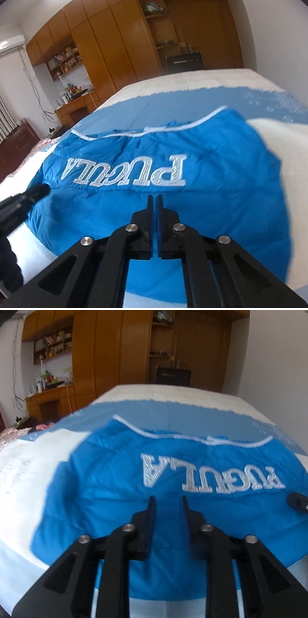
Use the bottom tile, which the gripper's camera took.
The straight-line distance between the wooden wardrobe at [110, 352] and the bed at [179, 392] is 1411 millimeters.
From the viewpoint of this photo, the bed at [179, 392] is 783 millimeters away.
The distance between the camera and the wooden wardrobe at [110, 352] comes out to 1426 millimeters.
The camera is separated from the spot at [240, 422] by 469 millimeters.
